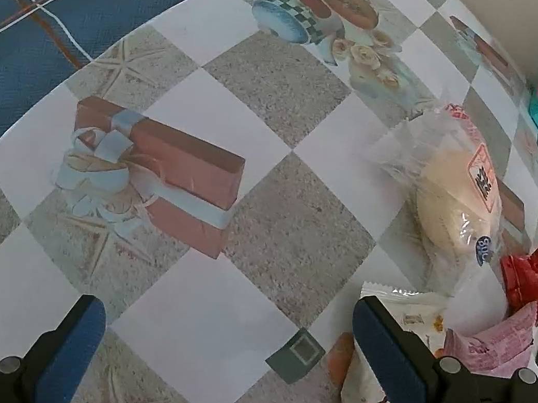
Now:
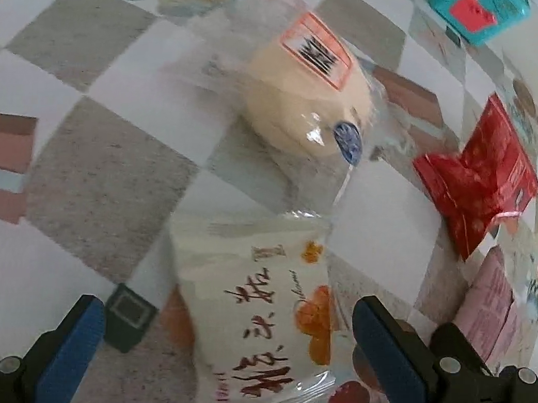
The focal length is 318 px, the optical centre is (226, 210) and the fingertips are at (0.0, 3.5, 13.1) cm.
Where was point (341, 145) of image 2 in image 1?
[478, 251]
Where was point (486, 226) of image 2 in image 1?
out of view
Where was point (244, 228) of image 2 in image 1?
[404, 299]
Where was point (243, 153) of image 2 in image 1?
[404, 235]
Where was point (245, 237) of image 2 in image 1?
[401, 305]
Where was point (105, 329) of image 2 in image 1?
[279, 363]
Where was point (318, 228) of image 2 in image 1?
[443, 305]
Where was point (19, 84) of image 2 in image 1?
[220, 114]
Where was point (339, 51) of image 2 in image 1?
[492, 178]
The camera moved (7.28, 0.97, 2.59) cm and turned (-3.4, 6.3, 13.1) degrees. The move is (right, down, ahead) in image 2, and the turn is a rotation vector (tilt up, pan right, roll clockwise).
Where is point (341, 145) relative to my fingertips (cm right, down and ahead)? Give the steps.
Same point in image 1: (478, 251)
Lens distortion: too large to triangulate
Depth by eye ~ 11.5 cm
Right of the camera ~ 4.4 cm
Down from the camera ~ -2.5 cm
From the fingertips = (right, down, depth) - fingertips = (4.4, -2.5, 11.5) - (0.0, 3.5, 13.1) = (4.4, -6.0, -1.6) cm
If I closed now, would that point be between the fingertips? no
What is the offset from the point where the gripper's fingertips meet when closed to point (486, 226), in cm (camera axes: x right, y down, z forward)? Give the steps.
Same point in image 1: out of view, so can't triangulate
Depth by eye ~ 13.4 cm
Right of the camera ~ 14.6 cm
Down from the camera ~ 0.9 cm
From the fingertips = (right, down, depth) - fingertips = (14.6, 0.9, 13.4) - (0.0, 3.5, 13.1) = (14.6, -2.6, 0.3) cm
If I closed now, would that point be between the fingertips? no
